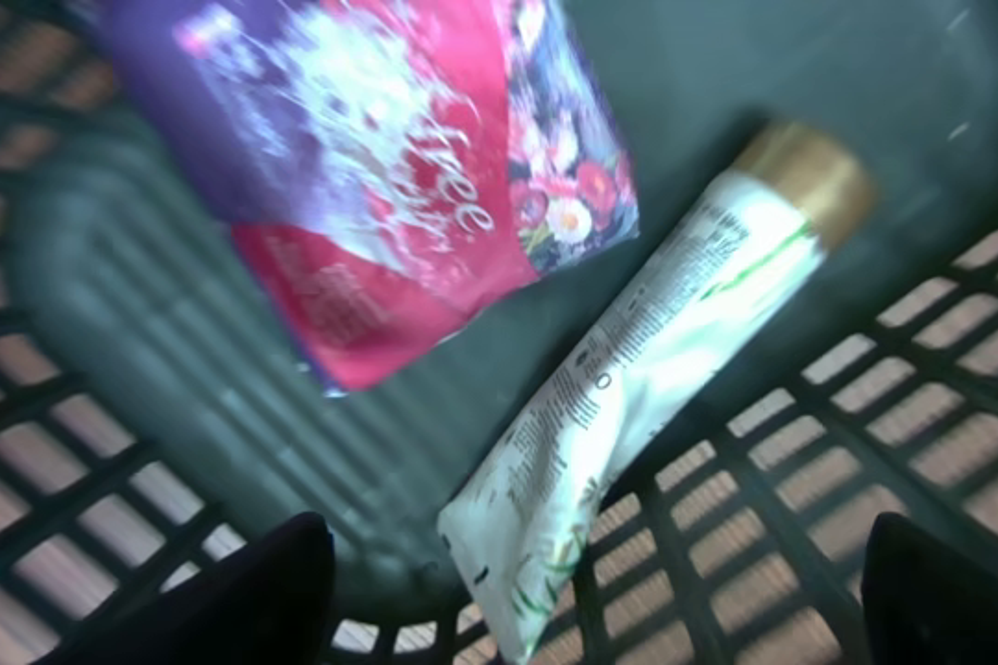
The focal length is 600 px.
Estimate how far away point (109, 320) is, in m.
0.229
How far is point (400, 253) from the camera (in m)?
0.176
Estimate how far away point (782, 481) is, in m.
0.201
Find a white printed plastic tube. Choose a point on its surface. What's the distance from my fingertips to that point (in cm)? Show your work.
Where the fingertips would meet: at (580, 548), depth: about 9.5 cm
White printed plastic tube: at (740, 255), depth: about 19.7 cm
Forward = object depth - fingertip depth = 19.7 - 9.5 = 10.2 cm
Right of the fingertips: about 5.1 cm
Down from the fingertips: about -6.0 cm
Straight-line distance = sqrt(forward^2 + right^2 + down^2) = sqrt(10.2^2 + 5.1^2 + (-6.0)^2) = 12.9 cm
